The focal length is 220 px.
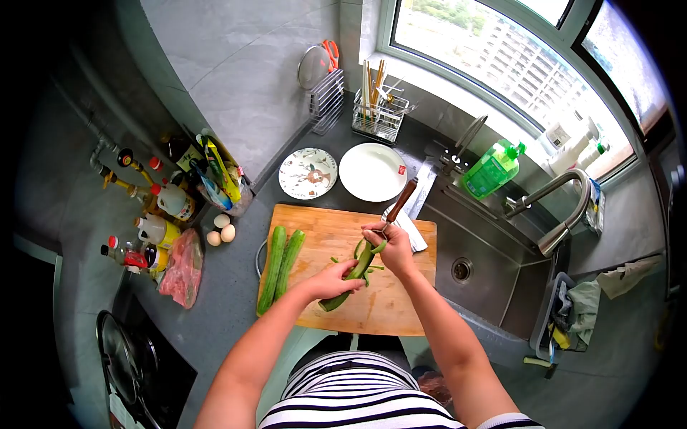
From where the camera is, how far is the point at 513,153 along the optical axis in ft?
1.482

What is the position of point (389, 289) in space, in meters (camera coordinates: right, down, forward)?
(0.101, 0.176, 0.558)

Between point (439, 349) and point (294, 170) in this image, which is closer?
point (439, 349)

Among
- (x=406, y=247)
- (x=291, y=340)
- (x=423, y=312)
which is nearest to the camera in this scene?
(x=423, y=312)

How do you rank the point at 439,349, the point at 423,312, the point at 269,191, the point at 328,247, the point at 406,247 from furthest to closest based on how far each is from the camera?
the point at 269,191 > the point at 328,247 > the point at 406,247 > the point at 423,312 > the point at 439,349

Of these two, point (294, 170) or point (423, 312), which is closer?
point (423, 312)

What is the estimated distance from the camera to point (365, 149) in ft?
2.140

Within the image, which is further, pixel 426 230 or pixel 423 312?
pixel 426 230

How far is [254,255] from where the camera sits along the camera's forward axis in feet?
1.924

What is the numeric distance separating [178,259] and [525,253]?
4.698ft

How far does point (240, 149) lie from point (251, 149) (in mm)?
48

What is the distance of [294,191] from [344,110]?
1.195ft

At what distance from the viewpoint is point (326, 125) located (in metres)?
0.724

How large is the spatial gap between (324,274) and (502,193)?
0.715 m

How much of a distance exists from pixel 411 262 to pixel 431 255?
0.671 feet

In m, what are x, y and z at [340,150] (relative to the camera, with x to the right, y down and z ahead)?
(-0.036, -0.250, 0.742)

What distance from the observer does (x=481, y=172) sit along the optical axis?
581 mm

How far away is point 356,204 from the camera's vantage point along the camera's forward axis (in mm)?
677

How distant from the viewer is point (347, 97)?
2.392ft

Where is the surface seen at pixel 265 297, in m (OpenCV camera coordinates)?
(-0.217, 0.189, 0.507)

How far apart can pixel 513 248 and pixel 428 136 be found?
0.673 m

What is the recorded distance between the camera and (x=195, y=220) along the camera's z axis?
0.579 metres

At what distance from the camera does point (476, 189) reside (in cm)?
64.4
